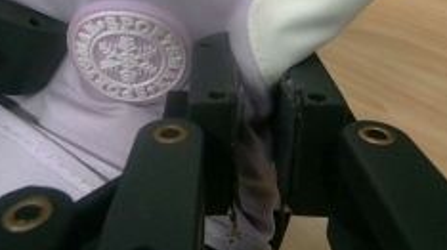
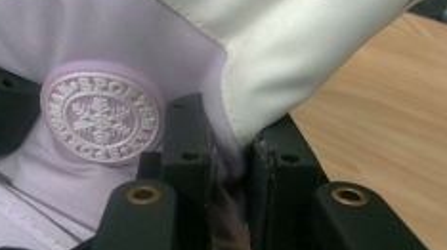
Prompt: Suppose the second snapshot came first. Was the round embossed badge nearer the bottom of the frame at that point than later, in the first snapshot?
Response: Yes.

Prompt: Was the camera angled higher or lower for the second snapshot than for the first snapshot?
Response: Higher.

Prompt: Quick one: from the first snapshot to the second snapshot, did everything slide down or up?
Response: Down.

